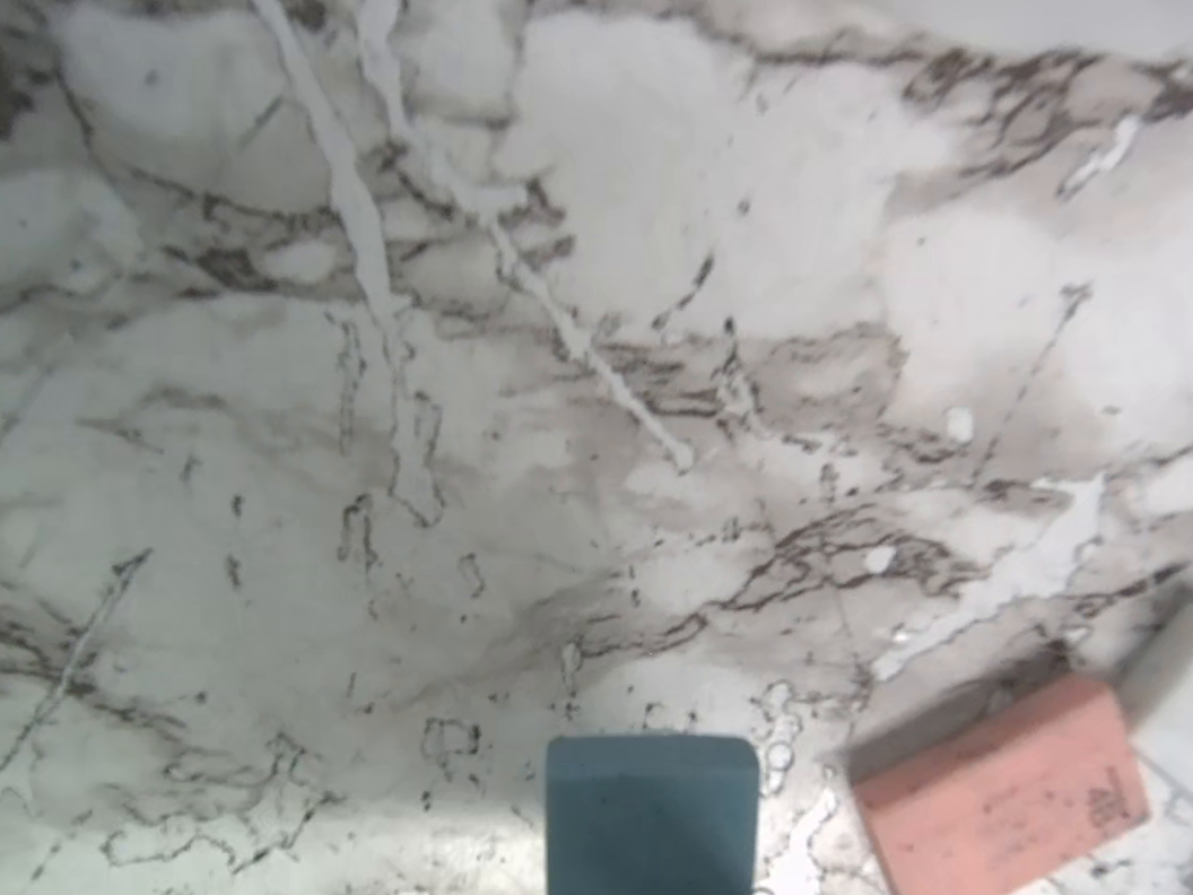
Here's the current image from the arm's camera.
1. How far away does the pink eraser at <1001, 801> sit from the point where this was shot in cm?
11.7 cm or so.
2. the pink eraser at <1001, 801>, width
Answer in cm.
Close to 2.4 cm.
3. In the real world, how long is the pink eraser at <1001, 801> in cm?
Maybe 4.2 cm.
